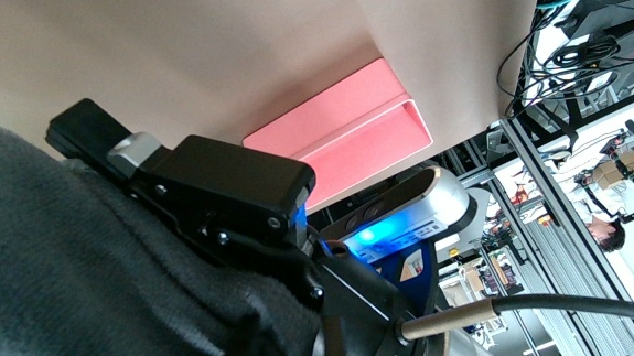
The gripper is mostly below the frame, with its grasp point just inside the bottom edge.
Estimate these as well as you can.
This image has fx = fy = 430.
1. Do I correct left or right to get aligned with the cloth at (84,293)?
1. right 2. left
2
2. Looking at this photo, what's the depth of the cloth at (84,293)?
1. 14.2 cm 2. 8.2 cm 3. 24.7 cm 4. 4.7 cm
1
